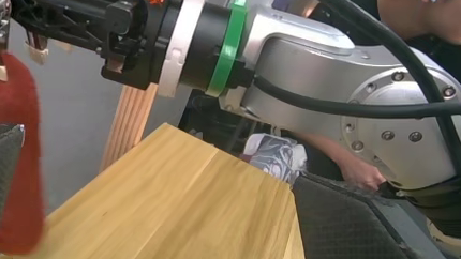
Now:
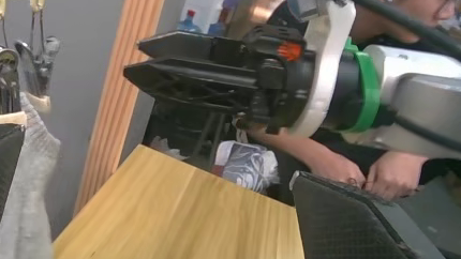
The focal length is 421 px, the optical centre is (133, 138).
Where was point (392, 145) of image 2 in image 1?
moved
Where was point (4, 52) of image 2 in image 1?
moved
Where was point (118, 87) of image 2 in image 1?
hidden
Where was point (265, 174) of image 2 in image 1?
[293, 168]
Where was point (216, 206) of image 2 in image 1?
[233, 185]
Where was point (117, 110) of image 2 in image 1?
hidden
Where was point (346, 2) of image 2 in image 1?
moved
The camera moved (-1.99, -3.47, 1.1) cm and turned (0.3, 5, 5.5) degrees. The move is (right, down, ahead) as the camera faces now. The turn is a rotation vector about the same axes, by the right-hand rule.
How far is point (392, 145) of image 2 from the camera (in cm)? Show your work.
In image 1: it moved, so can't triangulate
Estimated depth ≈ 25.1 cm
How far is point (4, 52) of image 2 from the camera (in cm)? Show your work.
In image 1: it moved, so can't triangulate
Estimated depth ≈ 22.4 cm
